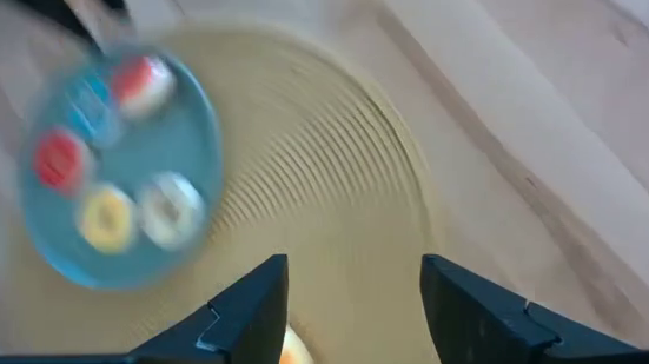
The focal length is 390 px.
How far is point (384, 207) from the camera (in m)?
0.251
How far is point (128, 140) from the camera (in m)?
0.303
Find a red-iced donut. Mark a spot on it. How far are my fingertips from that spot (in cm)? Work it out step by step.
Where the fingertips would meet: pixel (363, 276), depth ≈ 10.9 cm
Red-iced donut: pixel (143, 83), depth ≈ 28.5 cm
Forward = object depth - fingertip depth = 28.5 - 10.9 = 17.6 cm
Right of the fingertips ≈ -14.7 cm
Down from the fingertips ≈ -11.4 cm
Distance = sqrt(forward^2 + right^2 + down^2) = sqrt(17.6^2 + (-14.7)^2 + (-11.4)^2) = 25.6 cm
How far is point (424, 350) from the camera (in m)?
0.238
